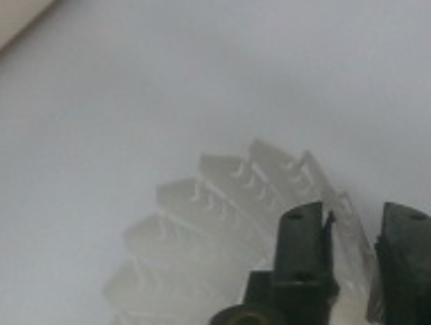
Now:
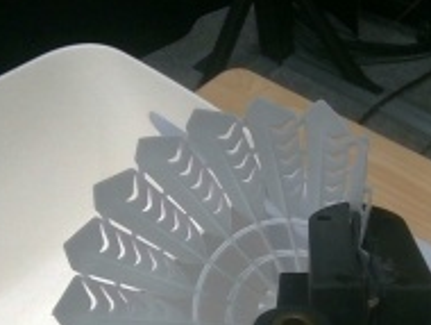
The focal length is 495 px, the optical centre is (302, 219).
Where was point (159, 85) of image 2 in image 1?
out of view
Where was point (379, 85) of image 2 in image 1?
out of view
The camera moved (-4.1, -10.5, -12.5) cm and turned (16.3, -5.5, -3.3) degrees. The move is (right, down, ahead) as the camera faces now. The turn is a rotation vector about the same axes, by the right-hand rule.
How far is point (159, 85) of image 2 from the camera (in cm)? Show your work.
In image 1: out of view, so can't triangulate
Estimated depth ~ 29.6 cm
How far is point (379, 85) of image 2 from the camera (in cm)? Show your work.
In image 1: out of view, so can't triangulate
Estimated depth ~ 148.1 cm
